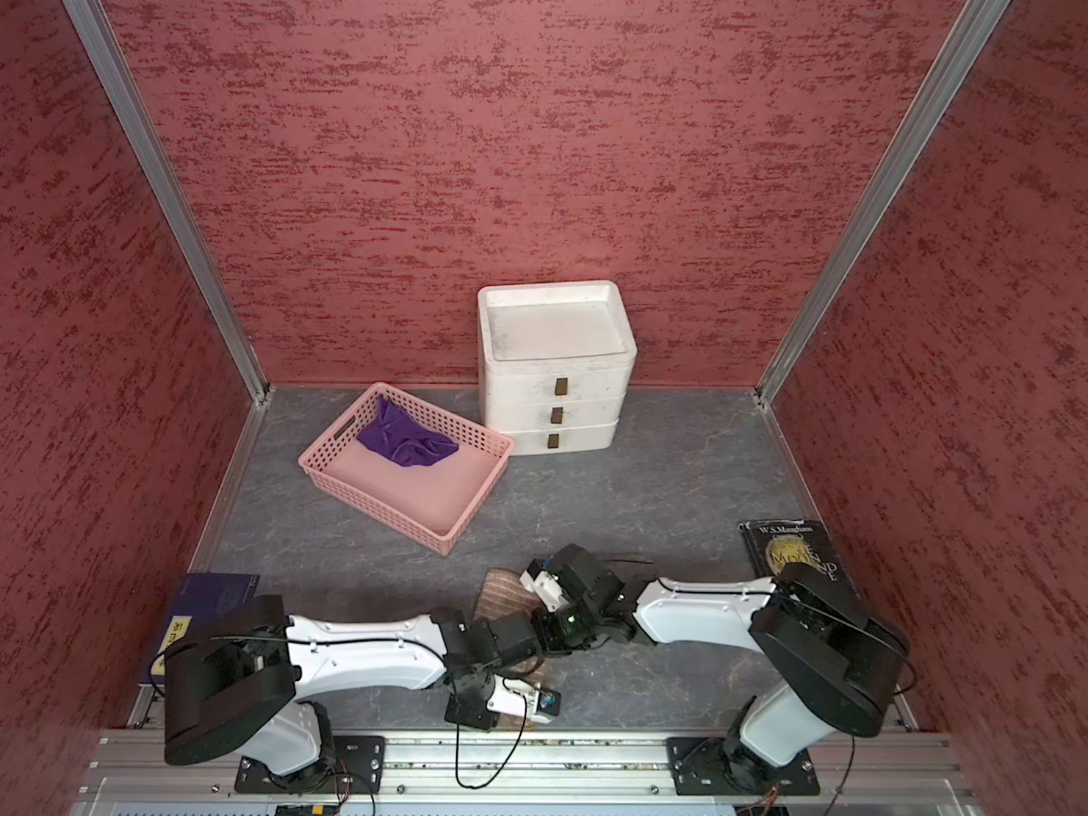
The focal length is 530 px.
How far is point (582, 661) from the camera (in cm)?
84.8
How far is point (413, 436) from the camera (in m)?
1.10
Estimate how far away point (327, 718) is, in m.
0.69
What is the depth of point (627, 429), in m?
1.17
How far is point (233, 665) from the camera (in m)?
0.47
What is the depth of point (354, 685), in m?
0.51
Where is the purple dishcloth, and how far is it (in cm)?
(396, 435), 110.0 cm
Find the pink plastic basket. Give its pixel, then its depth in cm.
(434, 504), 103.9 cm
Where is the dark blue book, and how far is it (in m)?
(227, 594), 0.910 m
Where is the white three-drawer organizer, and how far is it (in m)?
(552, 392), 0.977 m
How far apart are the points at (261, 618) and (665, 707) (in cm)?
63.6
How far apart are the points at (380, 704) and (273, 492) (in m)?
0.47
